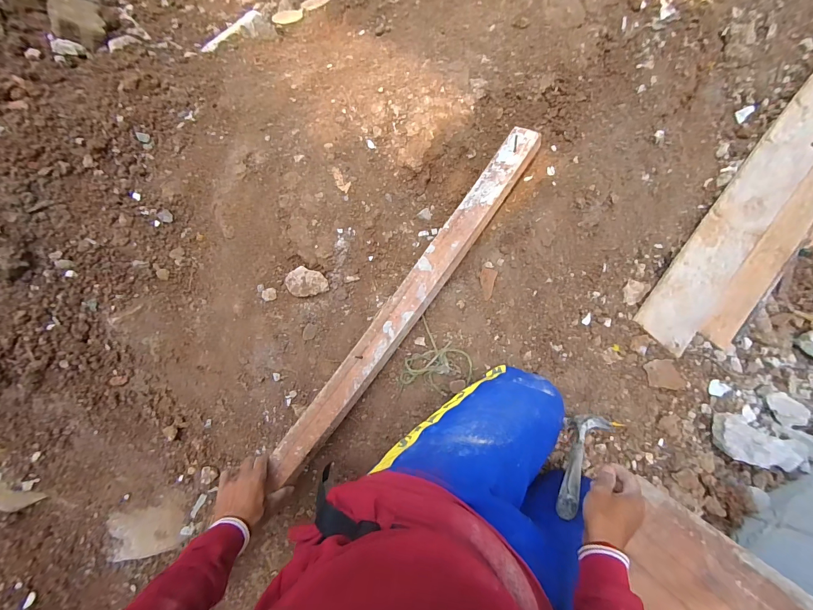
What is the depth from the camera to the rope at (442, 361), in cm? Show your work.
Edges: (427, 323), (401, 383)
Physical size parallel to the image plane ≈ 13.2 cm
Apparent size = √((427 − 401)² + (383 − 323)²) = 65 px
Focal length ≈ 350 px
Distance from the camera = focal length × physical size ÷ apparent size = 350 × 13.2 ÷ 65 = 71.1 cm
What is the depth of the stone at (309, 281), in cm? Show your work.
Edges: (283, 282), (328, 282)
Physical size parallel to the image plane ≈ 8.7 cm
Apparent size = 328 − 283 = 45 px
Distance from the camera = focal length × physical size ÷ apparent size = 350 × 8.7 ÷ 45 = 67.7 cm
